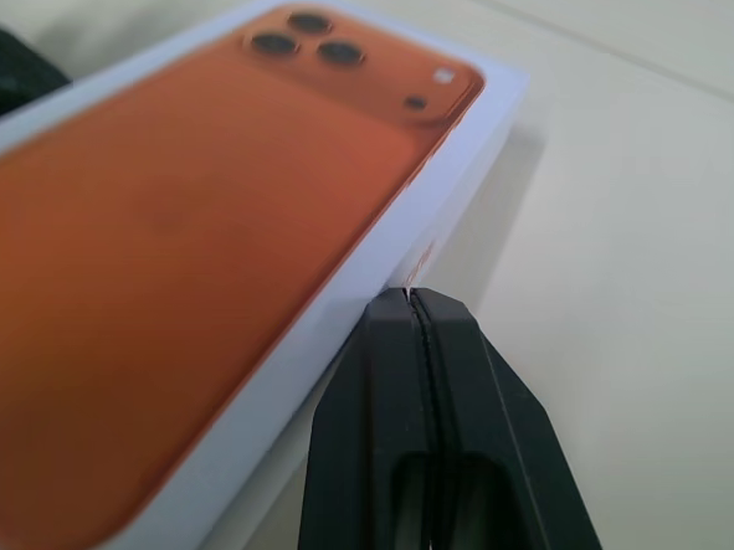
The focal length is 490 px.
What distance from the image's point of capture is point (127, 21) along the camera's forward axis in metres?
0.214

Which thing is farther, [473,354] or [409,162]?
[409,162]

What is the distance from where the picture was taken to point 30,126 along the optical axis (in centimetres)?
10.6

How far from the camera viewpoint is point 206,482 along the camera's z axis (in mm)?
69

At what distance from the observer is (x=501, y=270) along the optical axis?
0.152 metres

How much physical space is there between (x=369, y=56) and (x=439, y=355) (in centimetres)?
10.0

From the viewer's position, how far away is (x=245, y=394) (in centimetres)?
7.5

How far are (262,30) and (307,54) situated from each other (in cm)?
1.6

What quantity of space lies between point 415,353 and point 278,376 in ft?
0.075

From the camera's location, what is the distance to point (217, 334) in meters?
0.080

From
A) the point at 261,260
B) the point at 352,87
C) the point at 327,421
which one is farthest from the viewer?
the point at 352,87

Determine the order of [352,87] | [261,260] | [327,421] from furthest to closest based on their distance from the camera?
1. [352,87]
2. [261,260]
3. [327,421]

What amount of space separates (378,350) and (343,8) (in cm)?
12.6

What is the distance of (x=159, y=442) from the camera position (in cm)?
6.9

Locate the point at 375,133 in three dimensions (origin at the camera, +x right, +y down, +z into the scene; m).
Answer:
(0.002, -0.033, 0.115)

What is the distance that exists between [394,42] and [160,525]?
13.2 centimetres

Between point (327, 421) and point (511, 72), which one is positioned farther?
point (511, 72)

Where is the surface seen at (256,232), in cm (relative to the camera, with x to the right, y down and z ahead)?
(-2.1, -0.8, 9.3)

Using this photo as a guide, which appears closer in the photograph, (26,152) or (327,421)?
(327,421)

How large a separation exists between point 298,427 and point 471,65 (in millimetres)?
110

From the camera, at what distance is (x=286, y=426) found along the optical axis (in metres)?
0.078

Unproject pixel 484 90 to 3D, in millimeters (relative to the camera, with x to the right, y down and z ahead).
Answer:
(32, -51, 133)

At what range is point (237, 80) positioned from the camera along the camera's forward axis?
0.124 meters
